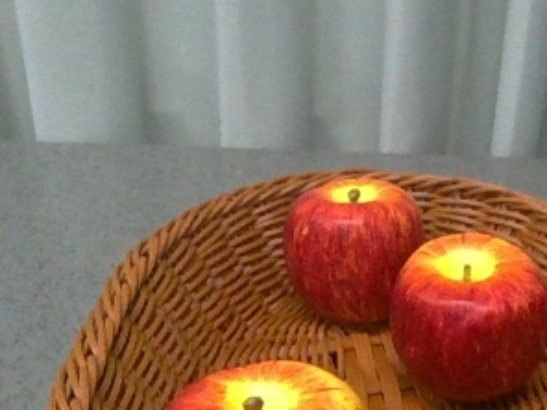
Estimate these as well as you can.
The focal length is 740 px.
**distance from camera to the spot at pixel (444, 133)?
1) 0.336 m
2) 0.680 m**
2

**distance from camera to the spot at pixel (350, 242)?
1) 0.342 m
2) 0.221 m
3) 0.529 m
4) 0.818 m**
1

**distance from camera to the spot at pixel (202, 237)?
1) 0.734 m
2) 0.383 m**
2

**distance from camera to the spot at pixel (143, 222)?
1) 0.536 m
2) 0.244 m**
1

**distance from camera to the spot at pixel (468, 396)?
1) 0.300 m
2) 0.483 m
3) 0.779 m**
1

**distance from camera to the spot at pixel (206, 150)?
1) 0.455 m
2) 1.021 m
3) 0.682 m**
3

